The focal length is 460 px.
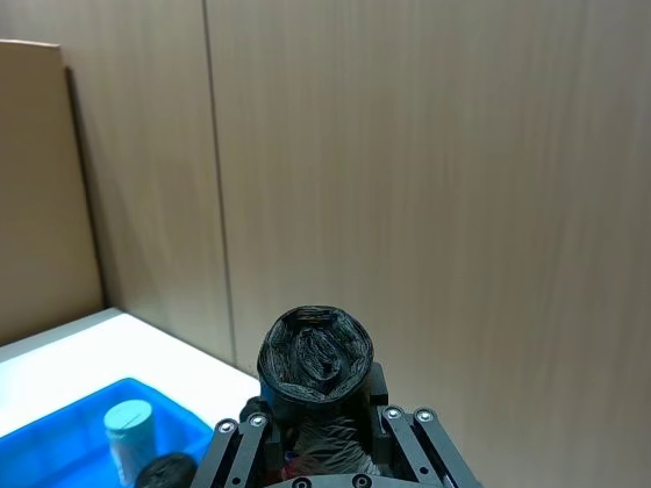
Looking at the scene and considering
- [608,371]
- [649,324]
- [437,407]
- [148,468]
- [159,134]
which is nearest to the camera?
[148,468]

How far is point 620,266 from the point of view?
1.191 feet

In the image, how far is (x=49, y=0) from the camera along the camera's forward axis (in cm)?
80.5

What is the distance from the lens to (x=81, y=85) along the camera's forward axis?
0.807 m

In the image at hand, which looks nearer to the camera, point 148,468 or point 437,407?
point 148,468

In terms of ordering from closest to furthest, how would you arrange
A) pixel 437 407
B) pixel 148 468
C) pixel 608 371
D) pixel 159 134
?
pixel 148 468 → pixel 608 371 → pixel 437 407 → pixel 159 134

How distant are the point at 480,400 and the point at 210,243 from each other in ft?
1.398

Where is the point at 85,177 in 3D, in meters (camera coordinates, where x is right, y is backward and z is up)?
(-0.473, -0.881, 0.132)

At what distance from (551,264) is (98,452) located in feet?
1.773

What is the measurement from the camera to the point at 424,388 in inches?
20.01

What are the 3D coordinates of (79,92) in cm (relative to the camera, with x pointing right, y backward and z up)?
(-45.2, -81.8, 27.9)

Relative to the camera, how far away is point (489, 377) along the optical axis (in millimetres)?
457

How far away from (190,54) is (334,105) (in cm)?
25.0

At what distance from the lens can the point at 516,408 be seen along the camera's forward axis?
0.447 m

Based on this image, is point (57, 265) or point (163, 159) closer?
point (163, 159)

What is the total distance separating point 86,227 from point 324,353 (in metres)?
0.899

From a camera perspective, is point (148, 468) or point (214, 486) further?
point (148, 468)

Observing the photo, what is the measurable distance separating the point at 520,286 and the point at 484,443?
181 millimetres

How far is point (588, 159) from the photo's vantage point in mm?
357

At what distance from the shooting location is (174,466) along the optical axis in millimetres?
307

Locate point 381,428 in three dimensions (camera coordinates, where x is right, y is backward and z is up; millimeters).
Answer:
(17, -137, -55)

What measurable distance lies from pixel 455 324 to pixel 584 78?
24.7 centimetres

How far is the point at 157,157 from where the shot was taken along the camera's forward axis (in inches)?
28.26
